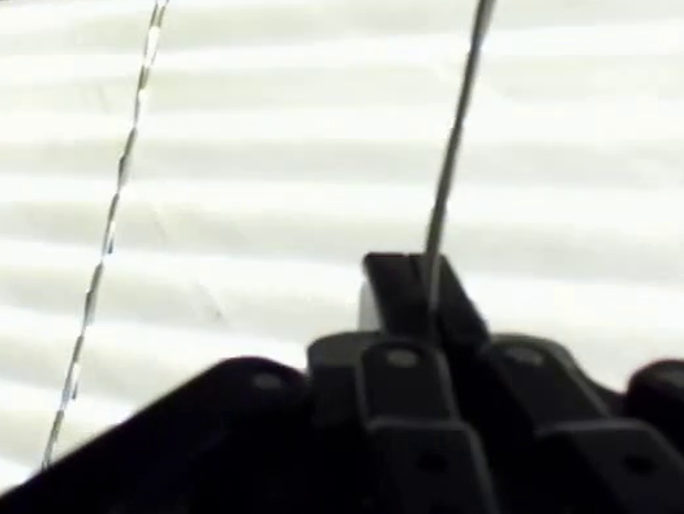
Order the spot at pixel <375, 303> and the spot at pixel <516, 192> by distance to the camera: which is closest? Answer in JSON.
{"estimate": "spot at pixel <375, 303>"}
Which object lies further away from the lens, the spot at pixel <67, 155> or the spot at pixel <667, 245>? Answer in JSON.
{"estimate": "spot at pixel <67, 155>"}
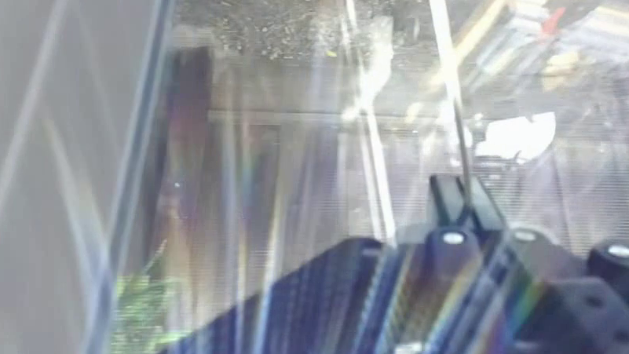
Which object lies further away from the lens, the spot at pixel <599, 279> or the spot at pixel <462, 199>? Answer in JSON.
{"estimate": "spot at pixel <462, 199>"}
